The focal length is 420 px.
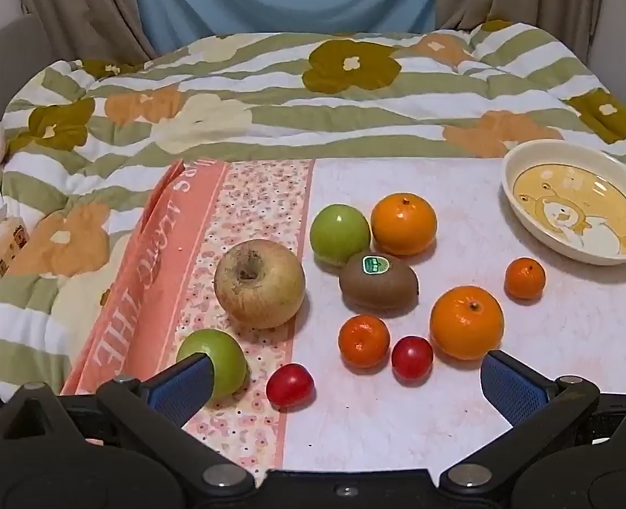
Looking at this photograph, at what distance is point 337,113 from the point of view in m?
0.90

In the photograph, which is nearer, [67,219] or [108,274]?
[108,274]

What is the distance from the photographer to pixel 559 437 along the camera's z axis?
0.218 ft

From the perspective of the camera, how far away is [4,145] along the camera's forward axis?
32.05 inches

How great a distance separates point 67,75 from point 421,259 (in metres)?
1.29

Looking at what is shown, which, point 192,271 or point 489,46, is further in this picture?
point 489,46

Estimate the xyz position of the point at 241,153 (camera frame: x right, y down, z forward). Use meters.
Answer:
(-0.156, -0.216, 0.868)

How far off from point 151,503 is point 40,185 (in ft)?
3.27

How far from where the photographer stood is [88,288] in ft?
2.16

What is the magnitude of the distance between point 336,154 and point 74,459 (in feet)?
2.60

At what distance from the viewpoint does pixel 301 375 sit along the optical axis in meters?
0.29

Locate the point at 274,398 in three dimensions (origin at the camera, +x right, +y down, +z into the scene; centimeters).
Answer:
(-2.9, 10.3, 28.7)

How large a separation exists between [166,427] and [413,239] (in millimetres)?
311

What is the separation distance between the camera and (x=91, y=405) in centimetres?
8.9

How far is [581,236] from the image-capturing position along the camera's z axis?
363mm

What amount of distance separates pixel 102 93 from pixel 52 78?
239 mm

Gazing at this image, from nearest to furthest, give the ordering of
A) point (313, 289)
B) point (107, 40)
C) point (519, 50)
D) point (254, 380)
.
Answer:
point (254, 380) < point (313, 289) < point (519, 50) < point (107, 40)

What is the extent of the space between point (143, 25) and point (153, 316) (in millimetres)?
1529

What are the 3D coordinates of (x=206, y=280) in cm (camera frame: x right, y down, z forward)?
(-10.3, 2.4, 39.0)

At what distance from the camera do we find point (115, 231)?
2.514 ft

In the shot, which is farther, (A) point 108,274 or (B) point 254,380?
(A) point 108,274

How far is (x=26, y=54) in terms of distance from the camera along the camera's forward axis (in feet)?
3.65

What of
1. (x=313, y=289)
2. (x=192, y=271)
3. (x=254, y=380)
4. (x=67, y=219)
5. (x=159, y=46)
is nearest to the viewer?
(x=254, y=380)
